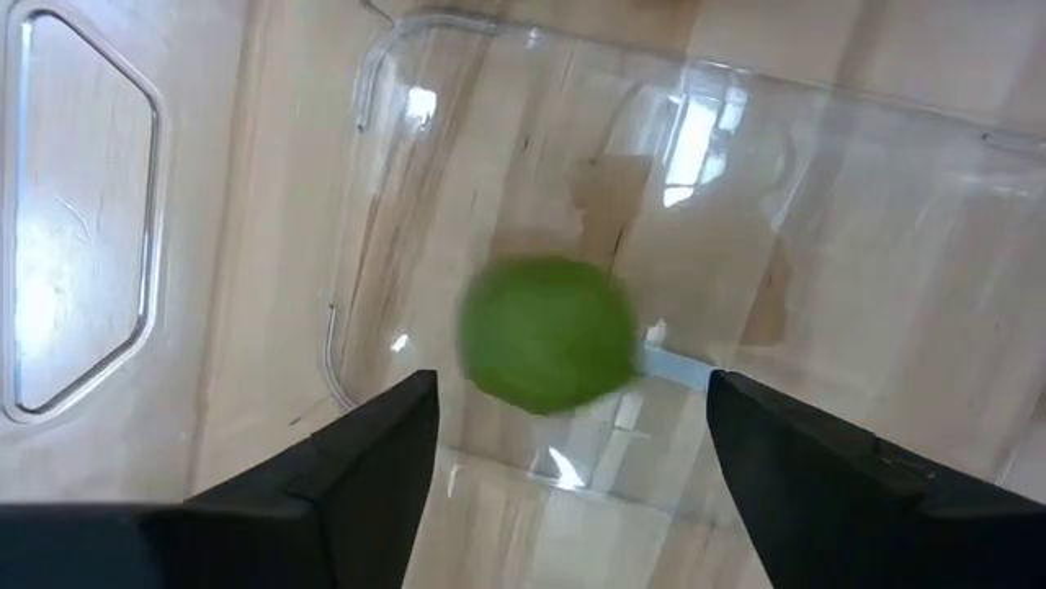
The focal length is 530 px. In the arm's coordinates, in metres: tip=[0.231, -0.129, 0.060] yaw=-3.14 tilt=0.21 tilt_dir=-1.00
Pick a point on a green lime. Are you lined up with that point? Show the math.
Green lime: pixel (548, 332)
Where the gripper would land: (579, 355)
Offset right in the image ≈ -0.008 m
Offset up in the image ≈ 0.005 m
Image right, in the arm's axes = (cos(yaw), sin(yaw)) = (cos(-3.14), sin(-3.14)) = (-1.000, -0.002)
Image up, in the arm's axes = (-sin(yaw), cos(yaw)) = (0.002, -1.000)
Move = offset right · image right + offset up · image up = -0.008 · (-1.000, -0.002) + 0.005 · (0.002, -1.000) = (0.008, -0.005) m
Target = tip + move = (0.231, -0.129) + (0.008, -0.005) = (0.239, -0.134) m
Distance to move = √(0.008² + (-0.005)²) = 0.009 m
Lined up (within 0.02 m)? 0.009 < 0.02, so yes
